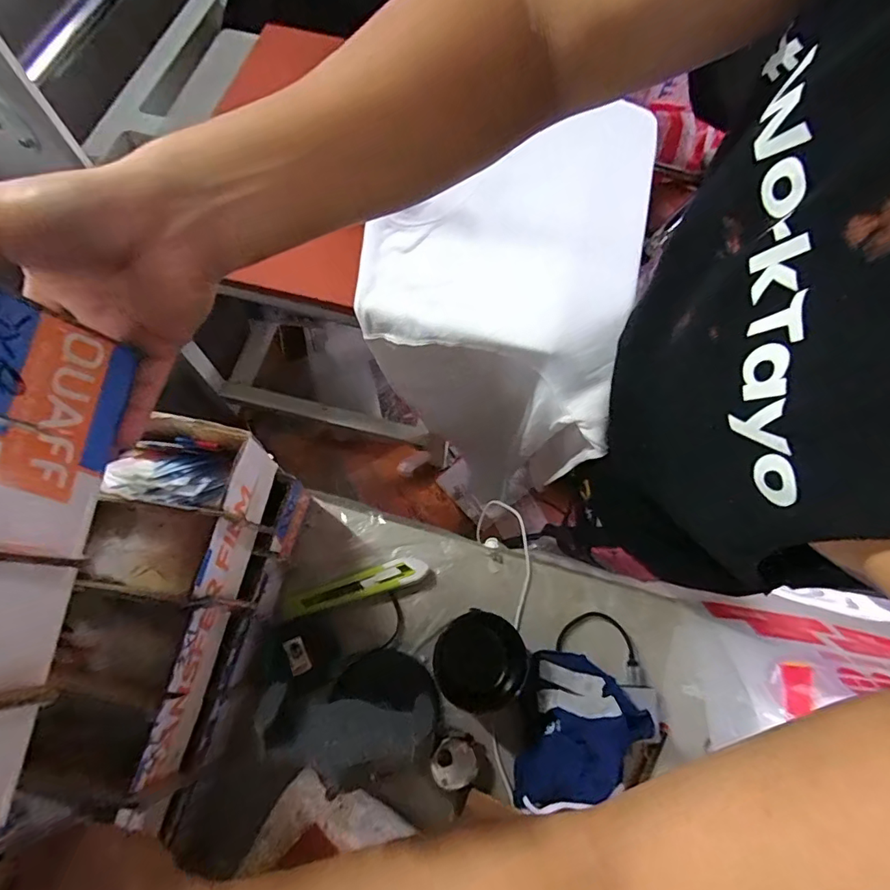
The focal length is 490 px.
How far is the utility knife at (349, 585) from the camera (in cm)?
51.6
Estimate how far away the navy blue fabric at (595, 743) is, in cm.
45.2
